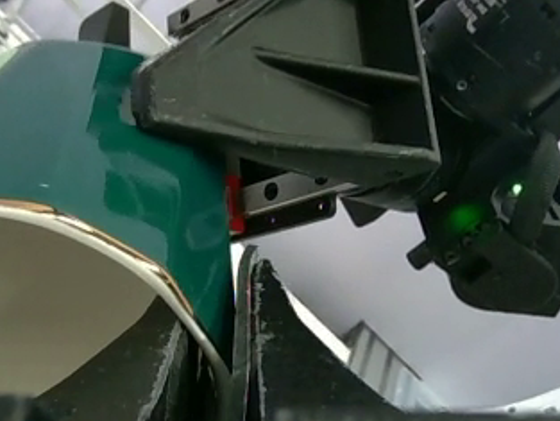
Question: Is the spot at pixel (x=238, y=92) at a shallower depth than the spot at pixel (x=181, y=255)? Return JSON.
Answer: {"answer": false}

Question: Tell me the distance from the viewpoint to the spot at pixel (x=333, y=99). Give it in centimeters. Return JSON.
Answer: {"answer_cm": 17.8}

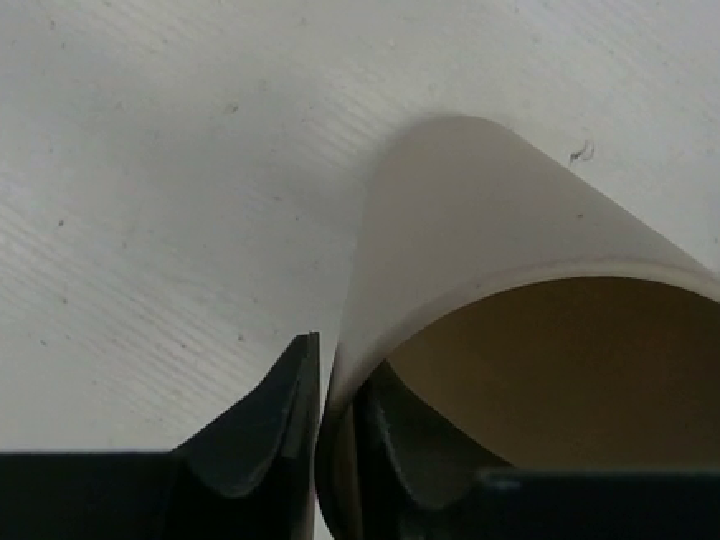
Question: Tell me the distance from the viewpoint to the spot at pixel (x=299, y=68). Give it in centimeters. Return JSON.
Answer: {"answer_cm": 21.8}

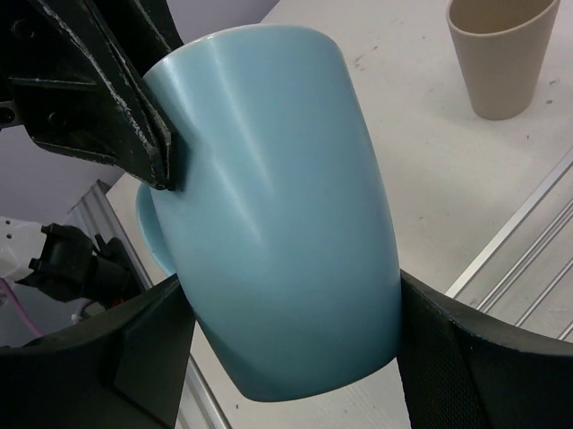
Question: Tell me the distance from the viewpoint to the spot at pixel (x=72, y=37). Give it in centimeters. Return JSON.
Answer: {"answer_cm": 9.5}

